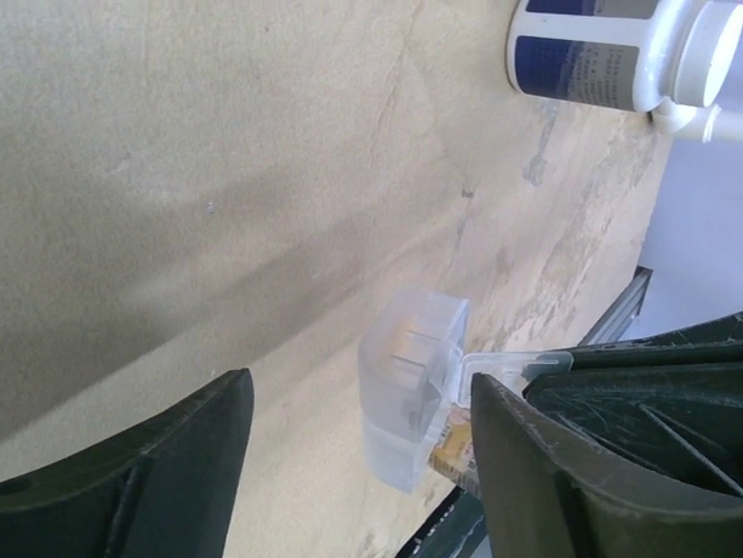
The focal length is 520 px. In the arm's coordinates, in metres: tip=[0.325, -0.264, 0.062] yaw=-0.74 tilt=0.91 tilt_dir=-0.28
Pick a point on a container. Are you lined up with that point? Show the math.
Container: pixel (609, 53)
Where the gripper would land, going straight down: (246, 317)
Error right in the image ≈ 0.154 m
Error up in the image ≈ 0.079 m
Image right, in the arm's axes = (cos(yaw), sin(yaw)) = (cos(-0.74), sin(-0.74)) = (0.738, -0.674)
Image up, in the arm's axes = (-sin(yaw), cos(yaw)) = (0.674, 0.738)
Move = error right · image right + error up · image up = 0.154 · (0.738, -0.674) + 0.079 · (0.674, 0.738) = (0.167, -0.045) m
Target = tip + move = (0.325, -0.264) + (0.167, -0.045) = (0.492, -0.309) m
Length of the move = √(0.167² + (-0.045)²) = 0.173 m
Lined up (within 0.02 m)? 0.173 ≥ 0.02, so no
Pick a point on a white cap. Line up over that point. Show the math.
White cap: pixel (713, 39)
Where the gripper would land, going straight down: (246, 317)
Error right in the image ≈ 0.162 m
Error up in the image ≈ 0.086 m
Image right, in the arm's axes = (cos(yaw), sin(yaw)) = (cos(-0.74), sin(-0.74)) = (0.738, -0.674)
Image up, in the arm's axes = (-sin(yaw), cos(yaw)) = (0.674, 0.738)
Move = error right · image right + error up · image up = 0.162 · (0.738, -0.674) + 0.086 · (0.674, 0.738) = (0.178, -0.046) m
Target = tip + move = (0.325, -0.264) + (0.178, -0.046) = (0.503, -0.310) m
Length of the move = √(0.178² + (-0.046)²) = 0.184 m
Lined up already (within 0.02 m)? 0.184 ≥ 0.02, so no
